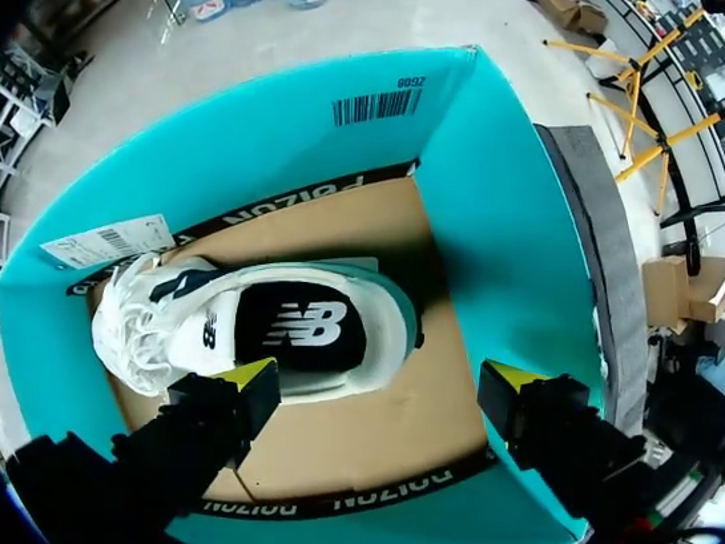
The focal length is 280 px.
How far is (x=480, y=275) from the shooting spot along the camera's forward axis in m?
0.160

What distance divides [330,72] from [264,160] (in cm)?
6.6

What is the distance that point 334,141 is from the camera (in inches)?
5.45

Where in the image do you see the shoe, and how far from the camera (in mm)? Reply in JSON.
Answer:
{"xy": [256, 326], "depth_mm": 176}

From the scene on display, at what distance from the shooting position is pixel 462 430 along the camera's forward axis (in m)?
0.216

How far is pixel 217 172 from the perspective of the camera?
5.09 inches

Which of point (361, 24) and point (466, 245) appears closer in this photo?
point (466, 245)

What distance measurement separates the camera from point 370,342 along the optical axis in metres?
0.117

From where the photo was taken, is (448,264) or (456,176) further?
(448,264)

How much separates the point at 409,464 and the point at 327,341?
15.5cm

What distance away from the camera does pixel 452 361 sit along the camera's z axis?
0.724ft

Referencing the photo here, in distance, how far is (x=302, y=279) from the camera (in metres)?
0.138

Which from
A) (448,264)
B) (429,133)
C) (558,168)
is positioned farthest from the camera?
(558,168)

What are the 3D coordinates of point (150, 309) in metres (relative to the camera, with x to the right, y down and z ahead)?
(-0.130, 0.024, 0.134)

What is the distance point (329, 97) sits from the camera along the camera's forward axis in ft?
0.329

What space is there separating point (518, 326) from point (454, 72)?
0.425 ft

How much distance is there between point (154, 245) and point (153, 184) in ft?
0.335

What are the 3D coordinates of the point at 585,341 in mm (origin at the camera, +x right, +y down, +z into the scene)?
(84, 28, 79)
